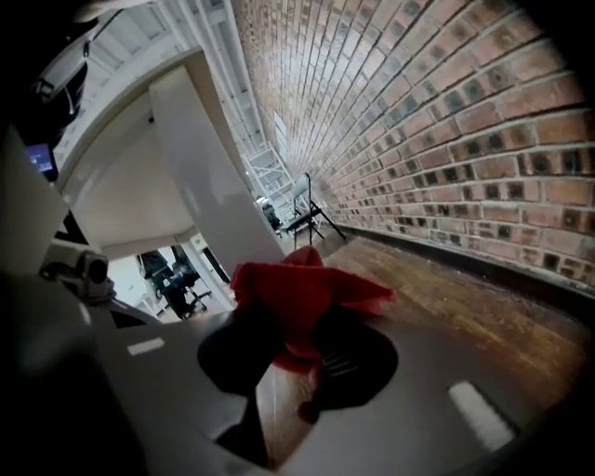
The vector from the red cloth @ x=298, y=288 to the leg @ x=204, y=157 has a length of 126 millimeters.
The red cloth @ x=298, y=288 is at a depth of 87 millimeters.
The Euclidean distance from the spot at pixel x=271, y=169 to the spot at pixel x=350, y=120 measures 2557 millimeters.
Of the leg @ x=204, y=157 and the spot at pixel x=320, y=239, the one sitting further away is the spot at pixel x=320, y=239.
